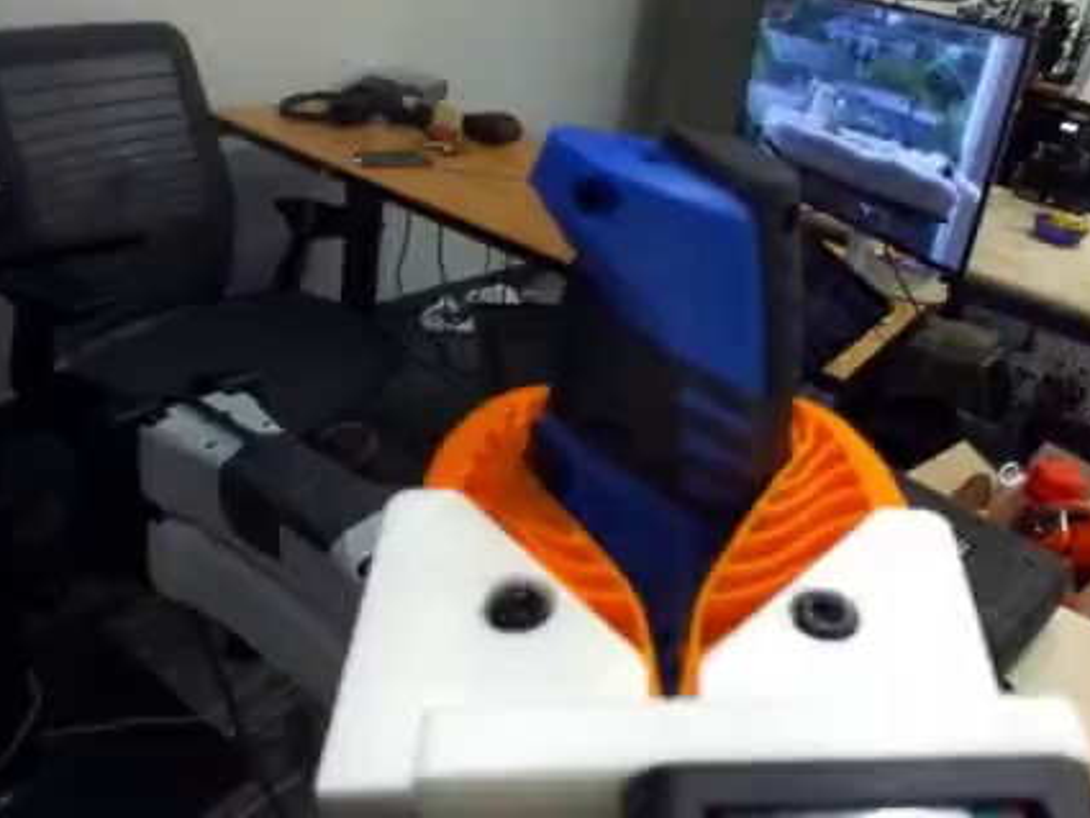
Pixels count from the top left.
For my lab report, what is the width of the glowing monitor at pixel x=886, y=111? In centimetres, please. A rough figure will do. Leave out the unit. 32
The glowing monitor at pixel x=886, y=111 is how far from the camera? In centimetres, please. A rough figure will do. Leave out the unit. 139
